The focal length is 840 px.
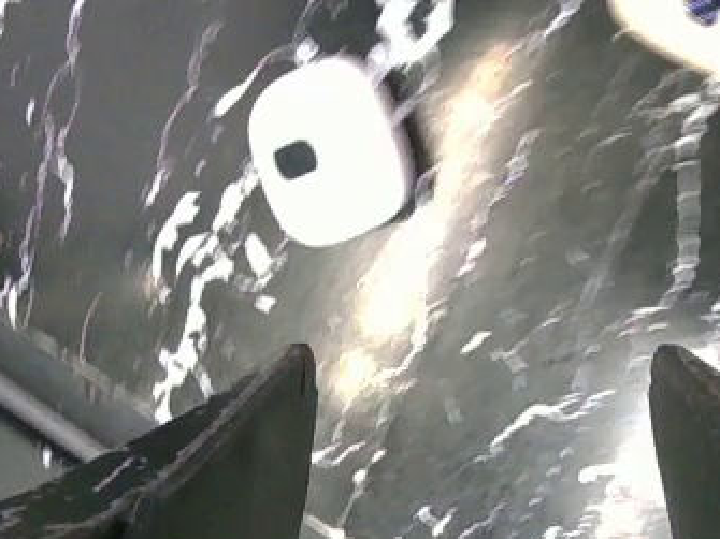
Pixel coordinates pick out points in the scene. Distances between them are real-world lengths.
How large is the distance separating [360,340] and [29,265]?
0.473 feet

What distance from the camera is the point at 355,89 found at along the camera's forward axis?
255 millimetres

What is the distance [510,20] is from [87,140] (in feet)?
0.548

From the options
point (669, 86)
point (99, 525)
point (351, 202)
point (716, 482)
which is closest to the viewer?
point (99, 525)

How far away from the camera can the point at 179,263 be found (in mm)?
315

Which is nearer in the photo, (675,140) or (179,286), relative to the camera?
(675,140)

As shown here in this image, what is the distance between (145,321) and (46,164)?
71mm

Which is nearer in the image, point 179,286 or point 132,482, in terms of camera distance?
point 132,482

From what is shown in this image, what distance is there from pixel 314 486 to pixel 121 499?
0.225m

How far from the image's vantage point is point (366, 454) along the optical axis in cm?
29.2

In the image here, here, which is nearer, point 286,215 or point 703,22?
point 703,22

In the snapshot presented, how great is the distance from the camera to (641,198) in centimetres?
23.7

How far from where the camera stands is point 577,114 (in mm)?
242

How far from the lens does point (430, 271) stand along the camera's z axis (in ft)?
0.889

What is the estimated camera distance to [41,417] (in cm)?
36.0

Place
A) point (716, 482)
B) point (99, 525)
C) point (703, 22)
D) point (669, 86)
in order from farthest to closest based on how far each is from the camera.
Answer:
1. point (669, 86)
2. point (703, 22)
3. point (716, 482)
4. point (99, 525)

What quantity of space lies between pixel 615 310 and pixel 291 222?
0.339 ft

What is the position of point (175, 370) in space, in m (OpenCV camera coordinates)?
(-0.067, 0.037, 0.324)

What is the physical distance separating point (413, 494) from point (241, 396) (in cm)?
18.1

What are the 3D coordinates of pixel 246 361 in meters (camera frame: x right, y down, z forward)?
(-0.039, 0.033, 0.309)

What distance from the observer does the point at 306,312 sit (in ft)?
0.966

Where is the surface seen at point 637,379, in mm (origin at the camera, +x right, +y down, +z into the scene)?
(83, 33, 245)

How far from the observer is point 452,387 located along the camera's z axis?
274 millimetres
